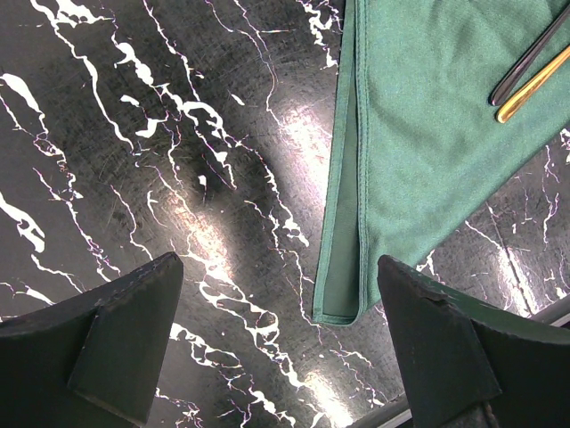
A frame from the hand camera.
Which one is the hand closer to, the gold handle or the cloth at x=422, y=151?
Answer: The cloth.
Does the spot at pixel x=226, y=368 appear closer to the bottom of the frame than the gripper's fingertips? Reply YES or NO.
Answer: YES.
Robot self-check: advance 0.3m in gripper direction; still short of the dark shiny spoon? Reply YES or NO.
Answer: NO.
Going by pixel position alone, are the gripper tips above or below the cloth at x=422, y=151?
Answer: Below.
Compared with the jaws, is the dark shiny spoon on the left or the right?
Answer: Right.
